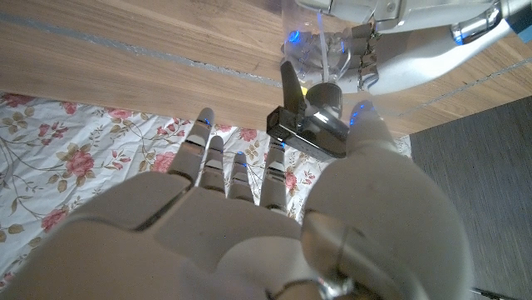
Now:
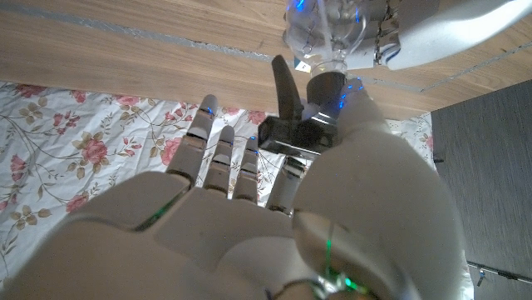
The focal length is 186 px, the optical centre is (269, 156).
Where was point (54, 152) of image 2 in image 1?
[35, 163]
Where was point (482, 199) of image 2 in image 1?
[460, 219]
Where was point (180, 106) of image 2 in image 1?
[173, 121]
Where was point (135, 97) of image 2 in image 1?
[128, 111]
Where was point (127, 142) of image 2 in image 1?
[116, 156]
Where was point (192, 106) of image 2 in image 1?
[185, 121]
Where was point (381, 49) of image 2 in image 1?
[363, 77]
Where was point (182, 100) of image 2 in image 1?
[175, 115]
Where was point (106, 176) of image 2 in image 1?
[90, 189]
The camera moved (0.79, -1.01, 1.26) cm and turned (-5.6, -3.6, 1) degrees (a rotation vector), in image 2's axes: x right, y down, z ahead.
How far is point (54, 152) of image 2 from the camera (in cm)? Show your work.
In image 1: (35, 163)
Lens distortion: small
Without the rotation = (35, 163) rotated by (5.6, 3.6, -1) degrees = (63, 149)
Shift in x = 63 - 54 = 9 px, too small to triangulate
Estimated depth ≈ 45.1 cm
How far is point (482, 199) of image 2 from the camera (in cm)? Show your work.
In image 1: (460, 219)
Lens distortion: small
Without the rotation = (460, 219) rotated by (5.6, 3.6, -1) degrees = (481, 199)
Shift in x = 481 - 482 = -1 px, too small to triangulate
Estimated depth ≈ 134.7 cm
